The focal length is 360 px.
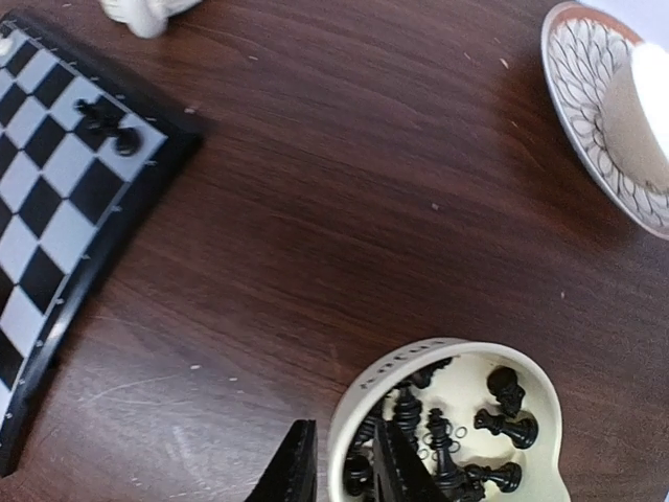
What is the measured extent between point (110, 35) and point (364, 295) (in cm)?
26.6

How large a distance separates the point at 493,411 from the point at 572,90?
238mm

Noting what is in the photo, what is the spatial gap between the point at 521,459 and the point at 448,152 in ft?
0.631

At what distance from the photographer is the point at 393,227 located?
19.6cm

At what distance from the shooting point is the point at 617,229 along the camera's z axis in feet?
0.703

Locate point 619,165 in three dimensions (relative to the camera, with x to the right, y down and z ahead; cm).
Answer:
(20.6, -6.1, 20.0)

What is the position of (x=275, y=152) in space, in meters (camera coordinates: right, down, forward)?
(-0.037, -0.055, 0.196)

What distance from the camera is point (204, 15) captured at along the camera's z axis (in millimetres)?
206

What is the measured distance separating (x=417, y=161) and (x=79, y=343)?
23.2cm

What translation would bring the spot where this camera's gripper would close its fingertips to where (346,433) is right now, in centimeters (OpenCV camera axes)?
(0.1, 2.7, 5.0)

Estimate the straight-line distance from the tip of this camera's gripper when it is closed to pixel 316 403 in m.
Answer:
0.092

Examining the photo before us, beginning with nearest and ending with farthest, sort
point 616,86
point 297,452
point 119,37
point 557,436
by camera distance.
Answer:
point 297,452, point 557,436, point 616,86, point 119,37

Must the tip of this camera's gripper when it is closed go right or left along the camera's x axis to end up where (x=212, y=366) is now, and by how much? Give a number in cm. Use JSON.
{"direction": "left", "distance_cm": 7.0}

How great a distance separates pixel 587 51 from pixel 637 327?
0.768 feet

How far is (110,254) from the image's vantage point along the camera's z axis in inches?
6.51

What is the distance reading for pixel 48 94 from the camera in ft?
0.558

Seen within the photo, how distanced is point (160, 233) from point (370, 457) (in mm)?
166

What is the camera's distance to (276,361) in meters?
0.180

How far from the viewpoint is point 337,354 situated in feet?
0.602

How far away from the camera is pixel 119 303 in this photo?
0.175 m

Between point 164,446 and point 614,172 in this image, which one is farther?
point 614,172

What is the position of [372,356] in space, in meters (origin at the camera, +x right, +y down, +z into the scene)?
(0.018, 0.058, 0.185)

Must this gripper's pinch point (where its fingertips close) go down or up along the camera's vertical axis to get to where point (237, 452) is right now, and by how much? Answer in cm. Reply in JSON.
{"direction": "down", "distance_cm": 5.9}

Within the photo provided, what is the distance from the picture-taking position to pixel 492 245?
0.201m

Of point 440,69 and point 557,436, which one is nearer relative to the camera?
point 557,436

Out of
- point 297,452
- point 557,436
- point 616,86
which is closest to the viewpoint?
point 297,452

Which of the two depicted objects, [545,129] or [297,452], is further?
[545,129]
